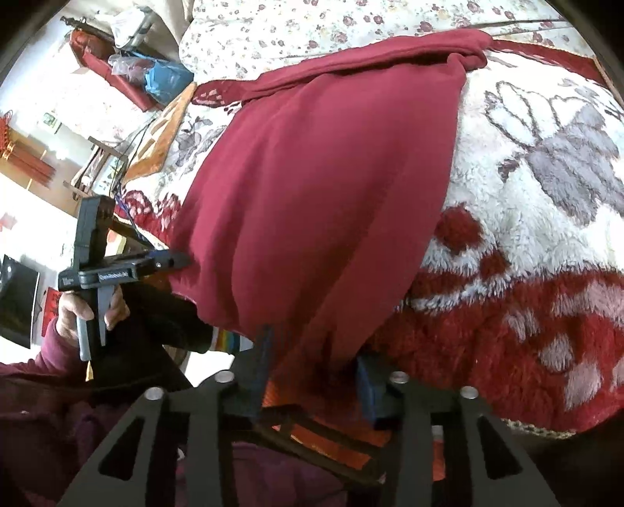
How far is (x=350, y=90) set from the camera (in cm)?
18.1

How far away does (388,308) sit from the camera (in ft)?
0.367

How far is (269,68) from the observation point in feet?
1.553

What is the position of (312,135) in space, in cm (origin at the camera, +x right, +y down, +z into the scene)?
(0.4, -10.7, 17.2)

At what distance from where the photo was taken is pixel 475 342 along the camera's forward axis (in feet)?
0.299

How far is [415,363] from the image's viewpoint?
0.105 meters

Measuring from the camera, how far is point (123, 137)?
1093 millimetres

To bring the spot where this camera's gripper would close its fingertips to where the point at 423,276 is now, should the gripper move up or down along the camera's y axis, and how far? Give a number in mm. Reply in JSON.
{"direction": "up", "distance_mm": 33}

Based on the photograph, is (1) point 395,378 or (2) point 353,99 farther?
(2) point 353,99

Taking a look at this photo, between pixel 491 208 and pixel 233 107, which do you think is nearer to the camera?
pixel 491 208

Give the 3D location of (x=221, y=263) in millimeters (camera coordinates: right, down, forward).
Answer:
(-75, -5, 201)

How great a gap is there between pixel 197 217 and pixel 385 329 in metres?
0.249

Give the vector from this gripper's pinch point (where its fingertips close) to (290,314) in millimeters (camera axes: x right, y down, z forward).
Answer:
(-12, -8, 22)

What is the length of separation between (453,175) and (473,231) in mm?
36

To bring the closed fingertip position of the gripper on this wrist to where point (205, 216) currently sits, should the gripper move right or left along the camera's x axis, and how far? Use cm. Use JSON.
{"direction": "left", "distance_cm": 11.5}

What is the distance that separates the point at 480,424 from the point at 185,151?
687mm

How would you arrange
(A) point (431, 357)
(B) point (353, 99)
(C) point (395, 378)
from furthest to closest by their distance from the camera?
(B) point (353, 99) → (A) point (431, 357) → (C) point (395, 378)

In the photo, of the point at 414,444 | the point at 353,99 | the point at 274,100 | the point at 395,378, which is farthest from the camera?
the point at 274,100

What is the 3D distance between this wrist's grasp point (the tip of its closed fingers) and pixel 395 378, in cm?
6.0

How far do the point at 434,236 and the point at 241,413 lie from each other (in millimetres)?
117

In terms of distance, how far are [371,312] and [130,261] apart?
0.243m

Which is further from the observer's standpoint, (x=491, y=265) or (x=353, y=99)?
(x=353, y=99)

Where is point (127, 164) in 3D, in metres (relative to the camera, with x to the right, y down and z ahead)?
(-0.568, -0.327, 0.542)

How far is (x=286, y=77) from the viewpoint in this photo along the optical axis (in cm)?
26.7

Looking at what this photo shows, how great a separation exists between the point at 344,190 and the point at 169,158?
0.562 meters

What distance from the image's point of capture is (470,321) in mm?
94

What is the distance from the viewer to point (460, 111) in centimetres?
11.7
